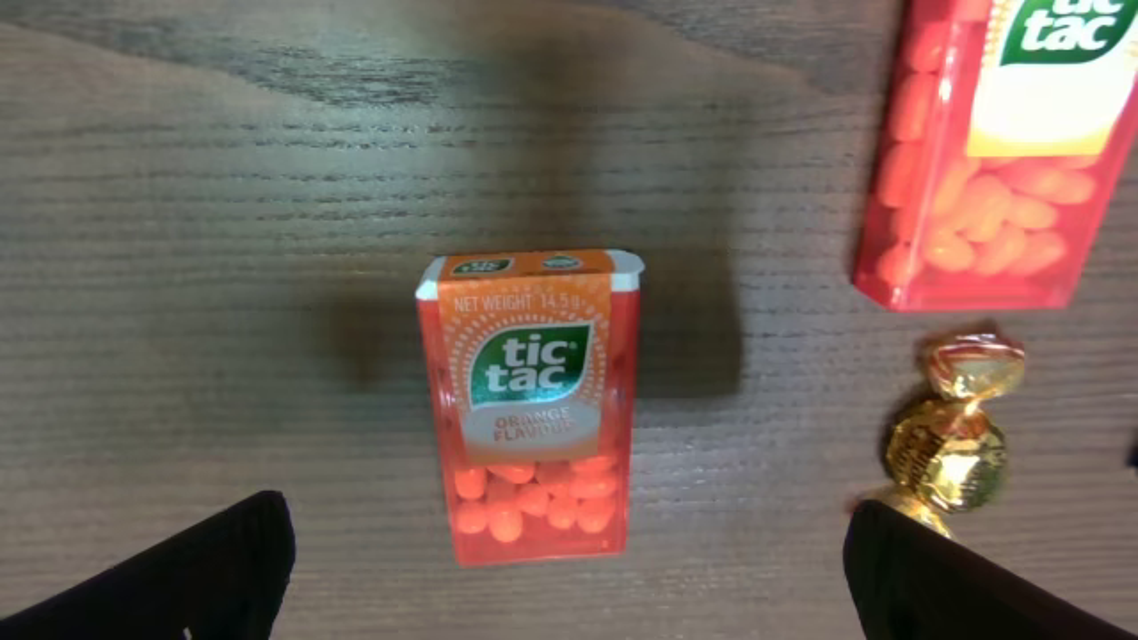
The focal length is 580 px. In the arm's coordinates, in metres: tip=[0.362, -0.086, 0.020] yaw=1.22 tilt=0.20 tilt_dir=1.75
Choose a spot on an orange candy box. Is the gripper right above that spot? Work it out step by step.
Orange candy box: at (534, 408)
Where the gripper would land: (549, 478)
Offset right in the picture ~ -0.003 m
Offset up in the picture ~ 0.016 m
Picture right, in the arm's axes = (cos(yaw), sin(yaw)) = (cos(1.22), sin(1.22)) = (0.344, 0.939)
Picture up, in the arm's axes = (-sin(yaw), cos(yaw)) = (-0.939, 0.344)
Move = offset right * picture right + offset up * picture up = -0.003 * (0.344, 0.939) + 0.016 * (-0.939, 0.344) = (-0.016, 0.003) m
New position = tip + move = (0.362, -0.086) + (-0.016, 0.003) = (0.346, -0.083) m
Length of the move = sqrt((-0.016)**2 + 0.003**2) = 0.016 m
Lined up (within 0.02 m)? 0.016 < 0.02, so yes
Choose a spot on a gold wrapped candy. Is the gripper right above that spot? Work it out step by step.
Gold wrapped candy: at (952, 429)
Where the gripper would land: (549, 478)
Offset right in the picture ~ 0.085 m
Offset up in the picture ~ 0.002 m
Picture right, in the arm's axes = (cos(yaw), sin(yaw)) = (cos(1.22), sin(1.22)) = (0.344, 0.939)
Picture up, in the arm's axes = (-sin(yaw), cos(yaw)) = (-0.939, 0.344)
Move = offset right * picture right + offset up * picture up = 0.085 * (0.344, 0.939) + 0.002 * (-0.939, 0.344) = (0.027, 0.081) m
New position = tip + move = (0.362, -0.086) + (0.027, 0.081) = (0.389, -0.005) m
Length of the move = sqrt(0.027**2 + 0.081**2) = 0.085 m
Lined up (within 0.02 m)? 0.085 >= 0.02, so no
